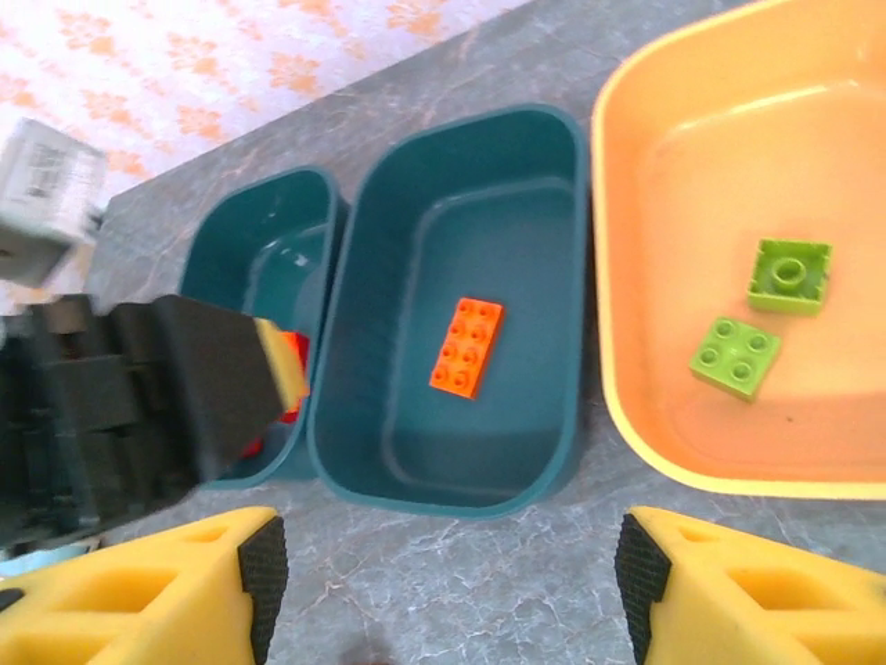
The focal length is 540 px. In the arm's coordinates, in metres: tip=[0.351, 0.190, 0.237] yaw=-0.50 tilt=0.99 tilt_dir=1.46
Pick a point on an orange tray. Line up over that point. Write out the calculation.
Orange tray: pixel (665, 180)
Spot straight below the gripper: (673, 558)
Offset right in the picture ≈ 0.031 m
Offset up in the picture ≈ 0.214 m
Picture right, in the arm's axes = (cos(yaw), sin(yaw)) = (cos(-0.50), sin(-0.50)) = (0.878, -0.479)
Picture up, in the arm's axes = (-sin(yaw), cos(yaw)) = (0.479, 0.878)
Move = offset right × picture right + offset up × picture up = 0.031 × (0.878, -0.479) + 0.214 × (0.479, 0.878) = (0.130, 0.173) m
New position = tip + move = (0.351, 0.190) + (0.130, 0.173) = (0.481, 0.363) m
Distance to move = √(0.130² + 0.173²) = 0.216 m
Lined up to begin with (within 0.02 m)? 0.216 ≥ 0.02, so no
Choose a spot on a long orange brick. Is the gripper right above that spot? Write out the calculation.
Long orange brick: pixel (467, 347)
Spot straight below the gripper: (673, 558)
Offset right in the picture ≈ -0.105 m
Offset up in the picture ≈ 0.130 m
Picture right, in the arm's axes = (cos(yaw), sin(yaw)) = (cos(-0.50), sin(-0.50)) = (0.878, -0.479)
Picture up, in the arm's axes = (-sin(yaw), cos(yaw)) = (0.479, 0.878)
Move = offset right × picture right + offset up × picture up = -0.105 × (0.878, -0.479) + 0.130 × (0.479, 0.878) = (-0.030, 0.164) m
New position = tip + move = (0.351, 0.190) + (-0.030, 0.164) = (0.321, 0.354) m
Distance to move = √((-0.030)² + 0.164²) = 0.167 m
Lined up (within 0.02 m)? 0.167 ≥ 0.02, so no
